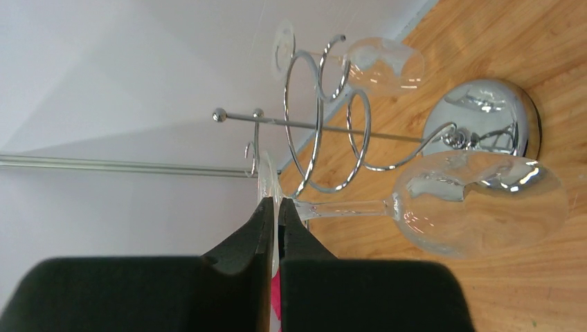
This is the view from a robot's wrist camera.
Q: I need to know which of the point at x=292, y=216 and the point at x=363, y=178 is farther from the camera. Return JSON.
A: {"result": "point at x=363, y=178"}
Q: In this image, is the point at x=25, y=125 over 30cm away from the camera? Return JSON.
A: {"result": true}
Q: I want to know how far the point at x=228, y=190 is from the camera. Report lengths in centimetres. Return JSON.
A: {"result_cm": 114.1}
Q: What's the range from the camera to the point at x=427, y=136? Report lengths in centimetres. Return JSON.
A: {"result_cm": 41.4}
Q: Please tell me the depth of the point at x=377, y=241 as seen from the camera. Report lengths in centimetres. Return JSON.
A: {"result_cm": 53.9}
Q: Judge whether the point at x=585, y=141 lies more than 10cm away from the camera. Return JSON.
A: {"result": true}
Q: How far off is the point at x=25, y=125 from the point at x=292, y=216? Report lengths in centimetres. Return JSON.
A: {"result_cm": 96.2}
